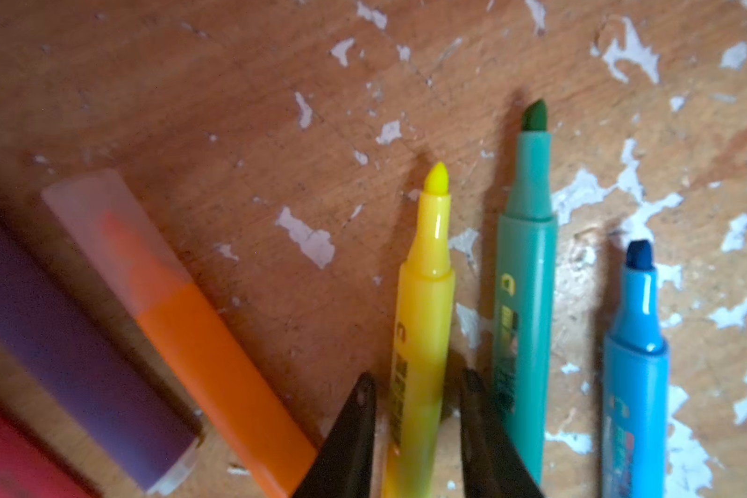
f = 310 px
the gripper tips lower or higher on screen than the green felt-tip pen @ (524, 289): lower
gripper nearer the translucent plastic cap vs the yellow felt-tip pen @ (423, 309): yellow felt-tip pen
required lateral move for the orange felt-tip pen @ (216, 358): left
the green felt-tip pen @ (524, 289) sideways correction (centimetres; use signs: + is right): 3
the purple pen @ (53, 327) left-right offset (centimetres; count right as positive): -10
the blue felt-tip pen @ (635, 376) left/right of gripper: right
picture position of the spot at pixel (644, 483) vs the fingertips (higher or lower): lower
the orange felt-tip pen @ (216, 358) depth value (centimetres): 9
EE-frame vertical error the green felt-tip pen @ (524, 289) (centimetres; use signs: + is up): 4
